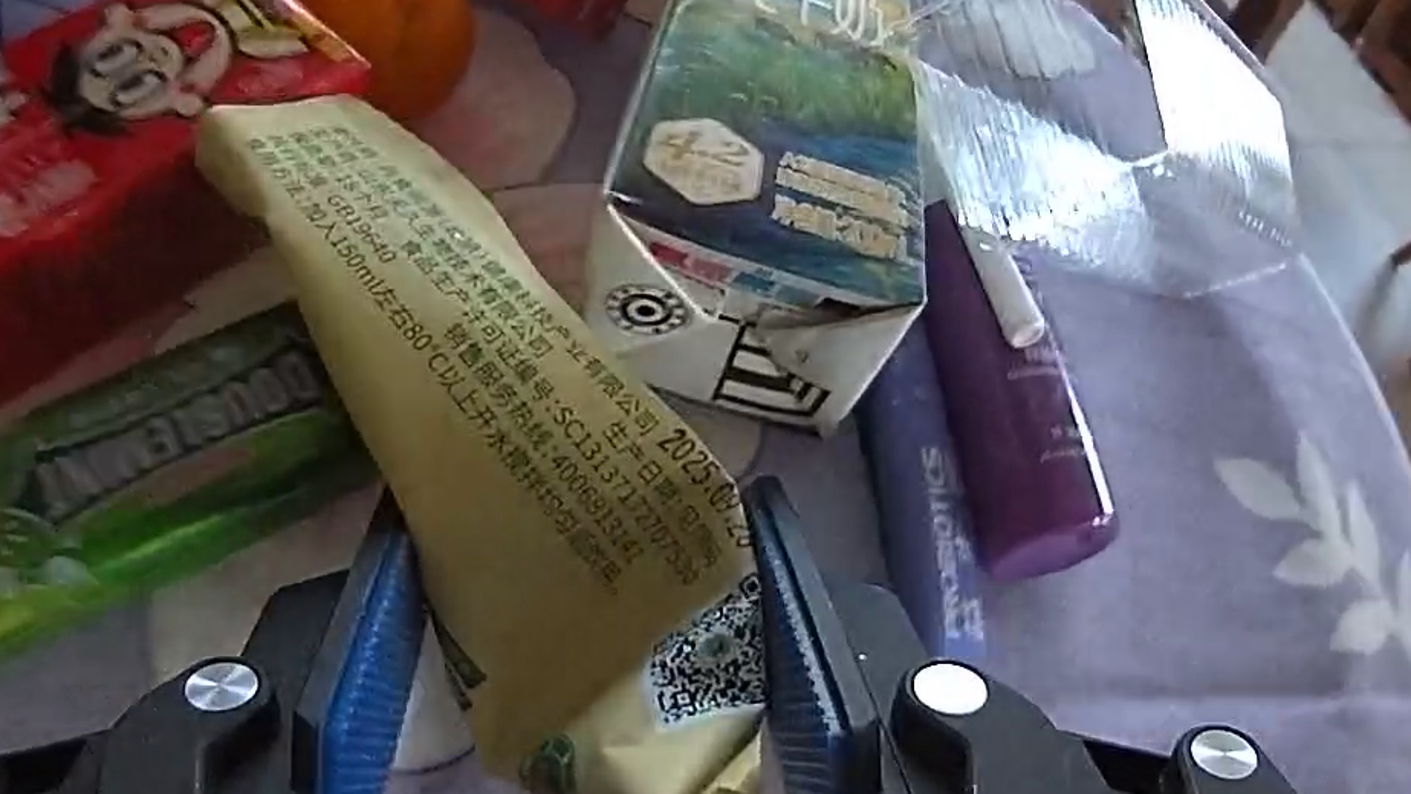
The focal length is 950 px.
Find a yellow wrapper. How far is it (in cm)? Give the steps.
Location: (508, 426)
Edges: (402, 515), (658, 395)
Span in pixels = sqrt((658 - 402)**2 + (515 - 395)**2) = 283 px
True span ~ 3.3 cm
Distance = focal length * true span / span in pixels = 950 * 3.3 / 283 = 11.1 cm
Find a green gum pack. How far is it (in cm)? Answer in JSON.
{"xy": [95, 502], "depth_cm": 11.1}
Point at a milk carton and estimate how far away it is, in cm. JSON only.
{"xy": [768, 120], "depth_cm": 14.2}
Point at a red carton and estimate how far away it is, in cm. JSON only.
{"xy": [80, 165], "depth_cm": 12.7}
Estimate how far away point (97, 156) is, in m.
0.128
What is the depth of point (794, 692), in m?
0.083
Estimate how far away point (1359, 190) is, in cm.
163.2
